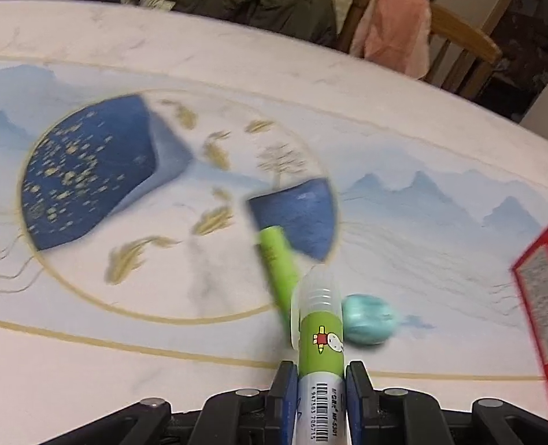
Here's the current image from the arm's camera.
What's nearer the camera in this picture, pixel (302, 188) or pixel (292, 43)? Pixel (302, 188).
Work out how far pixel (306, 226) is from the camera's viewpoint. Round it. 33 centimeters.
camera to pixel (519, 75) longer than camera to pixel (432, 45)? Reply YES or NO. YES.
What's the depth to pixel (425, 29)? Round it. 106 centimeters.
is pixel (464, 87) further away than 260 centimeters from cam
Reply YES or NO. NO.
If you measured straight from pixel (302, 188) to pixel (425, 29) with a ruler, what would you get? Round it. 96 centimeters.
